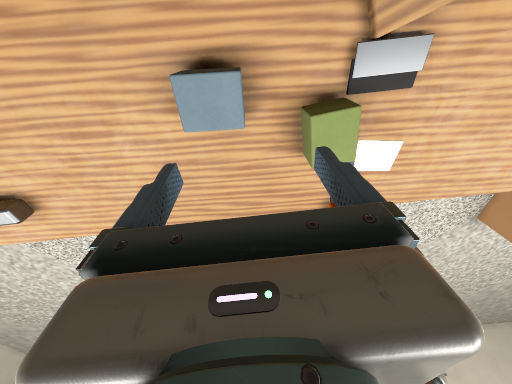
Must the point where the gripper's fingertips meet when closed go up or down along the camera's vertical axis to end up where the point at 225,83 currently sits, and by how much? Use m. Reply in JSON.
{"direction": "up", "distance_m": 0.148}

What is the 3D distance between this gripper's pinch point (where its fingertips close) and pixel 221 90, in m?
0.210

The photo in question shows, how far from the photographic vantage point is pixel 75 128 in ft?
1.332

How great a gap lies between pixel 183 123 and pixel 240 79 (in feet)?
0.395

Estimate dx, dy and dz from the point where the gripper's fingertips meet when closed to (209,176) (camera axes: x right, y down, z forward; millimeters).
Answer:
(-109, -17, 327)

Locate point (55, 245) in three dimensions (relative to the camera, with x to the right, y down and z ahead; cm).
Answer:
(-184.7, 49.3, 181.1)

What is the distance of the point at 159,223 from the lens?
12.1 cm

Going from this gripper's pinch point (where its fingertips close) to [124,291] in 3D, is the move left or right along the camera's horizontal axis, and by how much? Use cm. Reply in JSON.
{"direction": "left", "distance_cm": 3.1}

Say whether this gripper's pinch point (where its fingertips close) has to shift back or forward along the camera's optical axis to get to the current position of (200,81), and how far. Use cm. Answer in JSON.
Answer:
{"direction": "forward", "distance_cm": 14.1}

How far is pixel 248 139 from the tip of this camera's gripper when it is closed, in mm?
293

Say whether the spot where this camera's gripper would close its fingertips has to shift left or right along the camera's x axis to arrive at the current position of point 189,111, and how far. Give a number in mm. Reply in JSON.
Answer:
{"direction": "left", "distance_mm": 104}

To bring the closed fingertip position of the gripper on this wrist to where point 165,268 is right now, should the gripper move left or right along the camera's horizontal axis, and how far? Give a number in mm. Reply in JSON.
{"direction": "left", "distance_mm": 23}

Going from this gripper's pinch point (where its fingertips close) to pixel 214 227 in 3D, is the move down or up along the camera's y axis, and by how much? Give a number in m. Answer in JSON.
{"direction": "down", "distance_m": 0.035}

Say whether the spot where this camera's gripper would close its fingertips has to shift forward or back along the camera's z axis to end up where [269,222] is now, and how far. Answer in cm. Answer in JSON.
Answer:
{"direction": "back", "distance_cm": 8.7}

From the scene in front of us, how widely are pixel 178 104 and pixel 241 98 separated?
10.3 centimetres

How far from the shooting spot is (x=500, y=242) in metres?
2.151

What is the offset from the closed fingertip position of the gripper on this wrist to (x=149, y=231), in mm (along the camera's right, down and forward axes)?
(-35, 37, -85)

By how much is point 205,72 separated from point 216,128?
3.34 inches

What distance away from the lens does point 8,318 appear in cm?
255.2

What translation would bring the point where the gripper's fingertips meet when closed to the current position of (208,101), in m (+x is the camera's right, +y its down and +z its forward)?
(-0.070, -0.126, 0.158)
